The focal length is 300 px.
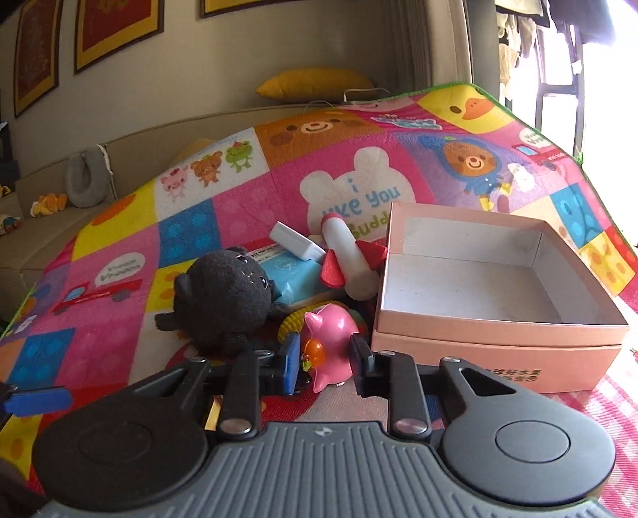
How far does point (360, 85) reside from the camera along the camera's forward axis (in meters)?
0.838

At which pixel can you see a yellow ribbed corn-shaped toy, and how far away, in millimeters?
(293,321), 215 millimeters

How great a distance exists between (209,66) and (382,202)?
118.1 centimetres

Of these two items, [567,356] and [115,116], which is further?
[115,116]

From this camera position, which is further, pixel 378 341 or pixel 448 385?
pixel 378 341

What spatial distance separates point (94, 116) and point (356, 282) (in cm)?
176.4

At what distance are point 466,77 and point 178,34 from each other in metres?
1.268

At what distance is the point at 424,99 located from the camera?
1.915 ft

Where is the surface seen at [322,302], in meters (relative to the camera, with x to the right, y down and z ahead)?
(-0.001, 0.027, 0.241)

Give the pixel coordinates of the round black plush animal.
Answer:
(225, 297)

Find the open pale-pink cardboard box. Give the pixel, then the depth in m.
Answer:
(495,337), 0.150 m

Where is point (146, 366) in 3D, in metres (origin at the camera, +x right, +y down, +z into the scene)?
(-0.151, 0.082, 0.210)

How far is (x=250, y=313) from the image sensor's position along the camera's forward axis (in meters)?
0.198

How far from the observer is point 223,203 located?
40.8 cm

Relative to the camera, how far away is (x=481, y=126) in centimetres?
49.3

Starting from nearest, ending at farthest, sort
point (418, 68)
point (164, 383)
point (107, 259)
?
point (164, 383) < point (107, 259) < point (418, 68)

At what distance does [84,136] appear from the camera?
1139 mm

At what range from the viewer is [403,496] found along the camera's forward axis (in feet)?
0.122

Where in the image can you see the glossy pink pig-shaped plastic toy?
(333, 339)

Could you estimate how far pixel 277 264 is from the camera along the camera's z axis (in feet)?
0.841

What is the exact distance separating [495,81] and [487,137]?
0.560 metres
